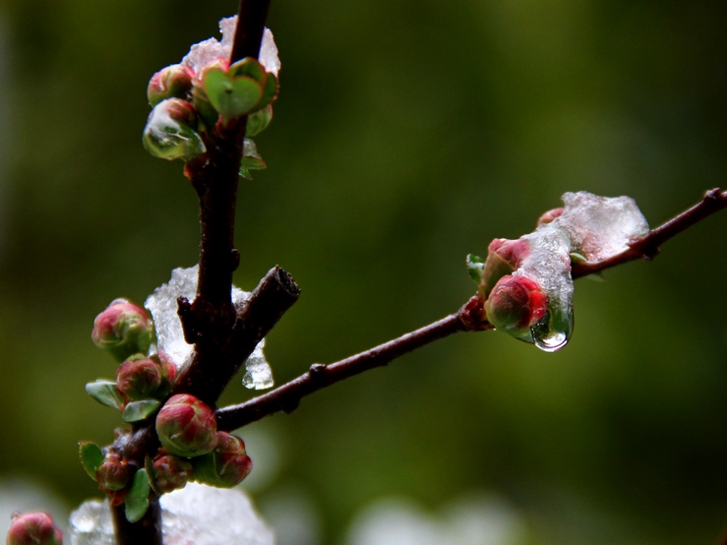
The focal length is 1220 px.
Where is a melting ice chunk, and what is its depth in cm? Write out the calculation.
Position in the image: (569, 238)
Edge pixels: (531, 338), (610, 197)
Span in pixels = √((610 - 531)² + (338 - 197)²) = 162 px
Real span ≈ 2.3 cm
Distance from the camera = focal length · real span / span in pixels = 1220 · 2.3 / 162 = 17.3 cm
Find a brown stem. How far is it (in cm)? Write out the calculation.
Position in the image: (346, 369)
Edge pixels: (218, 424), (480, 310)
Span in pixels = √((480 - 218)² + (424 - 310)²) = 286 px
Real span ≈ 3.9 cm
Distance from the camera = focal length · real span / span in pixels = 1220 · 3.9 / 286 = 16.6 cm
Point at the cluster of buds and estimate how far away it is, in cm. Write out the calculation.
Position in the image: (210, 98)
Edge pixels: (143, 142), (276, 55)
Span in pixels = √((276 - 143)² + (142 - 55)²) = 159 px
Real span ≈ 2.0 cm
Distance from the camera = focal length · real span / span in pixels = 1220 · 2.0 / 159 = 15.3 cm
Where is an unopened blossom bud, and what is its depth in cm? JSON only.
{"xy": [187, 426], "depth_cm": 15.6}
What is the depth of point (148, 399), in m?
0.168
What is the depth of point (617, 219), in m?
0.182
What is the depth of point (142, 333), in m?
0.176
